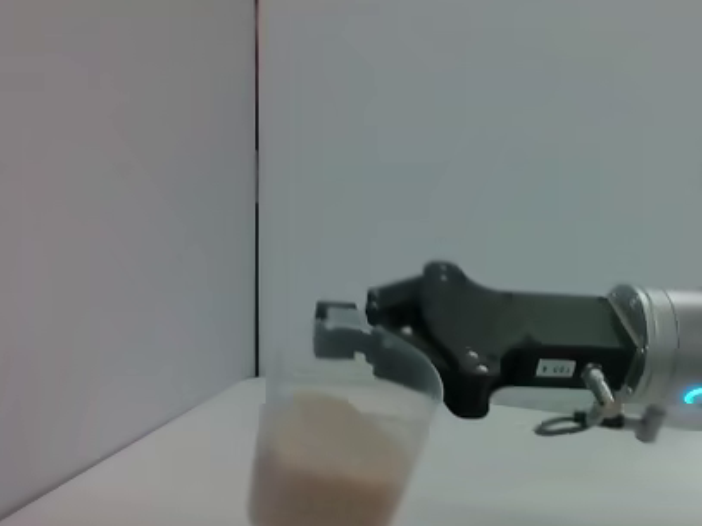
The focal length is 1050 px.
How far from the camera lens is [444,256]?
894mm

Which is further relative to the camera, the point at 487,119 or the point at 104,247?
the point at 487,119

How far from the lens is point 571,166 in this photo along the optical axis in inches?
33.12

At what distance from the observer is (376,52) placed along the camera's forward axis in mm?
885

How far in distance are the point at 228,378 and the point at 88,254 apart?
24.1cm

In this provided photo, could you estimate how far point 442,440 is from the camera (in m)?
0.79

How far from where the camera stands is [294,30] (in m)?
0.91

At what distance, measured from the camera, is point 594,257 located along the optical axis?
0.85 m

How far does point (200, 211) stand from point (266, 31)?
0.572 feet

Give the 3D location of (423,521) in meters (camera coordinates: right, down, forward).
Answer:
(0.045, 0.162, 0.646)

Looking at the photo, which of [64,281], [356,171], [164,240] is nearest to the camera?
[64,281]

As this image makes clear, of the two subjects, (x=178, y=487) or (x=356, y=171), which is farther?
(x=356, y=171)

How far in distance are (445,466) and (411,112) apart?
0.31m

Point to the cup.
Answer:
(342, 466)

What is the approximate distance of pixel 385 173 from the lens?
0.90 meters

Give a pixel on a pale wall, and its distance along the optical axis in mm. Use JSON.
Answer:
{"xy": [483, 114], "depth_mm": 861}

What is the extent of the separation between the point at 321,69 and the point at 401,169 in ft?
0.35

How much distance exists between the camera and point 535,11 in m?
0.83

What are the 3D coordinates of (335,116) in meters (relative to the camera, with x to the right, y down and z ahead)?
(-0.013, -0.125, 0.908)
